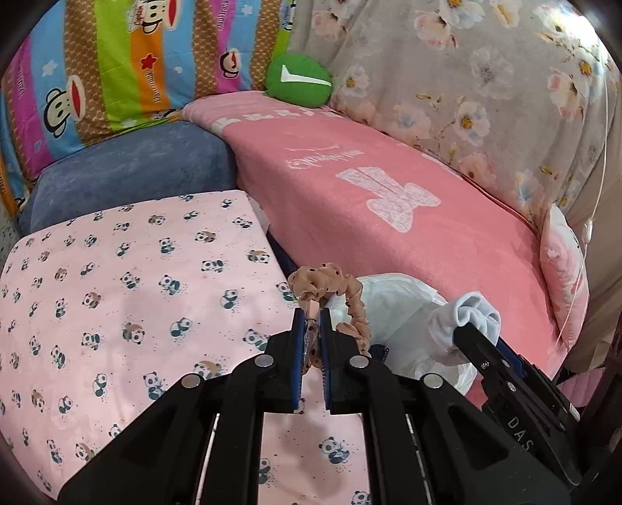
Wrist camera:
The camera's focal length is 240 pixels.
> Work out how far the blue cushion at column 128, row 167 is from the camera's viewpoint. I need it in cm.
That's 51.1 cm.
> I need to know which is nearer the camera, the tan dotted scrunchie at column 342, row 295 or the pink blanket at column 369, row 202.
The tan dotted scrunchie.
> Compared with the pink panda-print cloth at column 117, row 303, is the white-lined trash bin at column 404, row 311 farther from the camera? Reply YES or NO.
YES.
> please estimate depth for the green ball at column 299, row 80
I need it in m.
Looks like 0.976 m.
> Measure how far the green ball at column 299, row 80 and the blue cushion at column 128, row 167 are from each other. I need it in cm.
About 90.5 cm.
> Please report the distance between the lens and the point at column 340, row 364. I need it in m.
Approximately 0.077 m.
